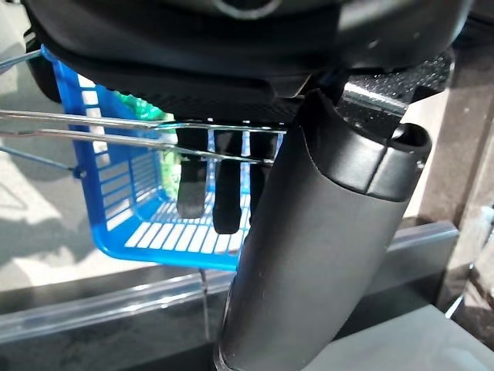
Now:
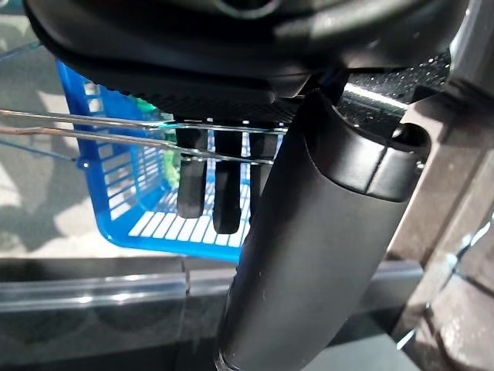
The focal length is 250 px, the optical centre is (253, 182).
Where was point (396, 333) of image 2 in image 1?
[441, 302]
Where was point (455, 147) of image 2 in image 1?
[467, 88]
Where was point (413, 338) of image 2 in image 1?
[462, 304]
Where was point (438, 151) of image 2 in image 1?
[450, 96]
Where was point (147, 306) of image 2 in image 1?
[168, 311]
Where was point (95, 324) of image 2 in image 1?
[120, 336]
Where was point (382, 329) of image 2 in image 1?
[425, 300]
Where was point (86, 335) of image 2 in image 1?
[114, 348]
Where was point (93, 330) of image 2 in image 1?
[120, 343]
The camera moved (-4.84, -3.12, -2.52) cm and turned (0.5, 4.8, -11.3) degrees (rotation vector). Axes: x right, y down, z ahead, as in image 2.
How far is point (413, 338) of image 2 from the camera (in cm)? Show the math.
Same point in image 1: (462, 304)
Lens distortion: small
Corrected for the turn = (462, 304) rotated by (-0.5, -4.8, 11.3) degrees = (404, 334)
Disparity in x = 404 - 413 = -9 px, too small to triangulate
Depth ~ 102.1 cm
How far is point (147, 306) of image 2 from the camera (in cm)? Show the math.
Same point in image 1: (168, 311)
Lens distortion: small
Corrected for the turn = (168, 311) rotated by (-0.5, -4.8, 11.3) degrees = (118, 297)
Disparity in x = 118 - 147 = -29 px
Pixels from centre = 118 - 253 = -135 px
Depth = (focal length * move right - pixels from centre * move ahead) / disparity = (250 * (-4.84) - (-135) * (-2.52)) / (-29) = (-1210 - 340.2) / (-29) = -1550.2 / (-29) = 53.5 cm
